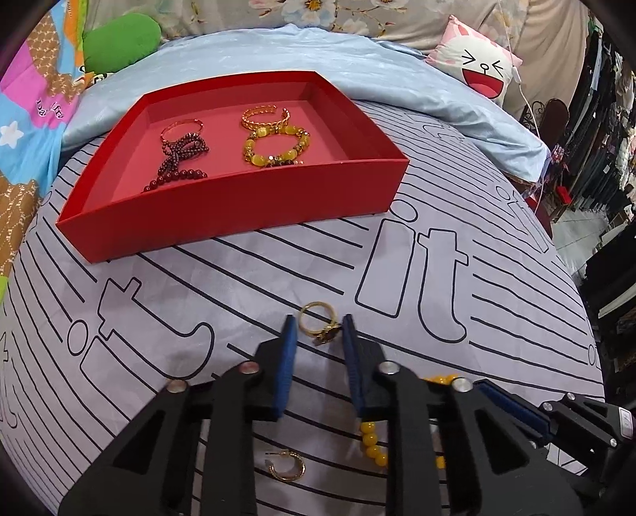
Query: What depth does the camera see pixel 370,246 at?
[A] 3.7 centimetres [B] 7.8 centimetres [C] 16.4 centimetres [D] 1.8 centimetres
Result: [C] 16.4 centimetres
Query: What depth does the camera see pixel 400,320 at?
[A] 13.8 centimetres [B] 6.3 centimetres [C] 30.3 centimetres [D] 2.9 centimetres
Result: [A] 13.8 centimetres
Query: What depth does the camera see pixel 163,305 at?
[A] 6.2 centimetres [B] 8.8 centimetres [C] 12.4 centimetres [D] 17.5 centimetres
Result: [C] 12.4 centimetres
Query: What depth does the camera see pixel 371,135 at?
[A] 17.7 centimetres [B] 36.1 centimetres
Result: [A] 17.7 centimetres
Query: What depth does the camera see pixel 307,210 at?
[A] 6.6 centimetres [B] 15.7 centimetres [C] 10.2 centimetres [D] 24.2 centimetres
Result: [B] 15.7 centimetres
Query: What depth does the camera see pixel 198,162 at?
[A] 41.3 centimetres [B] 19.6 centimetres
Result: [B] 19.6 centimetres
